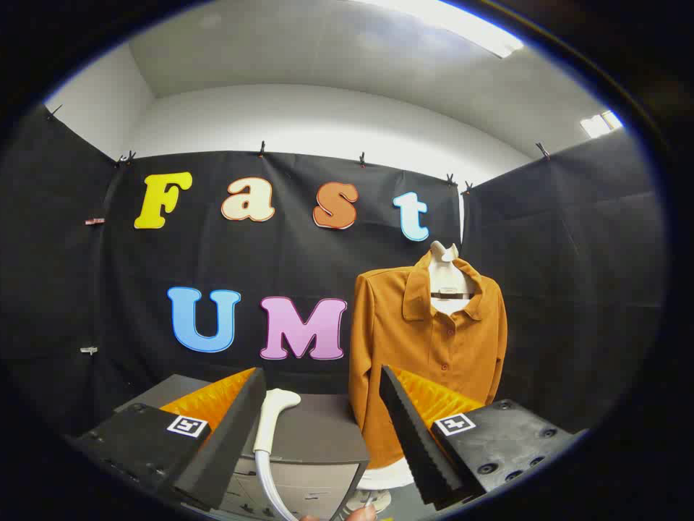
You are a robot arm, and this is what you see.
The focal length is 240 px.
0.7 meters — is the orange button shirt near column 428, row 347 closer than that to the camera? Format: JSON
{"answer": true}
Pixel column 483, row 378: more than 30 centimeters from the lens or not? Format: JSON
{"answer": true}
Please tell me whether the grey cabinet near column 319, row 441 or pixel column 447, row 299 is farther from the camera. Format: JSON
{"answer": "pixel column 447, row 299"}
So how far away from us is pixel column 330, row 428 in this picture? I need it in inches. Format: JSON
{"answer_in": 14.5}
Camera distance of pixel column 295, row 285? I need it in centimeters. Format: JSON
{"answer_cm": 92.8}
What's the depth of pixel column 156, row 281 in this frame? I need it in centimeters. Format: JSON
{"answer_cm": 74.3}
